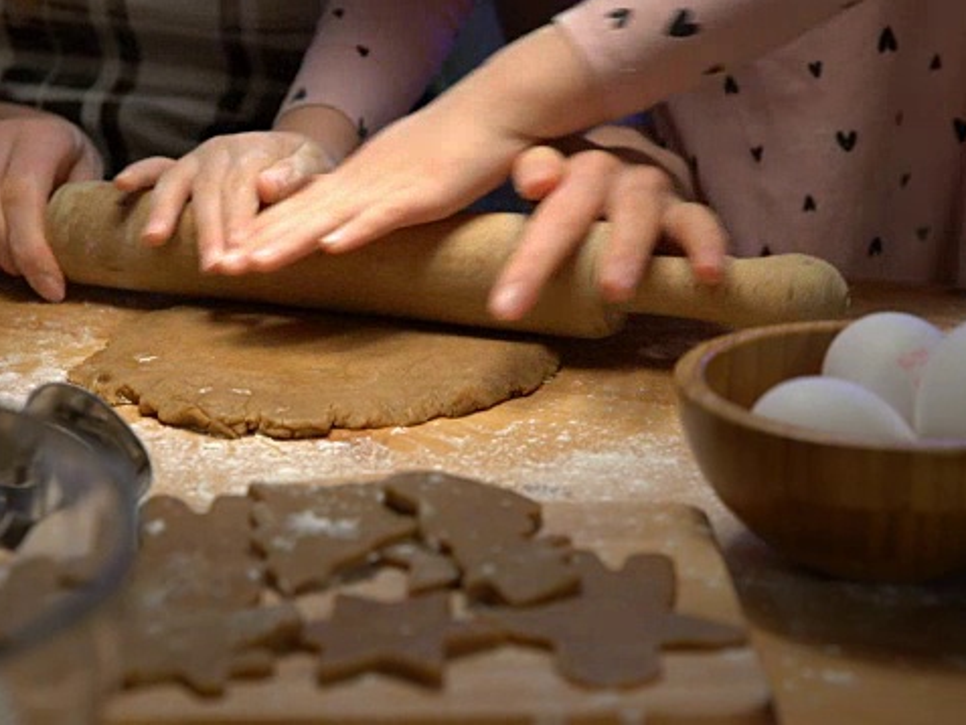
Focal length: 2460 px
Physically, out of the rolled dough at pixel (304, 373) and the white egg at pixel (835, 410), the larger is the rolled dough.
Of the two, the rolled dough at pixel (304, 373) and the white egg at pixel (835, 410), the one nearest the camera is the white egg.
The rolling pin has a depth from the camera of 112 cm.
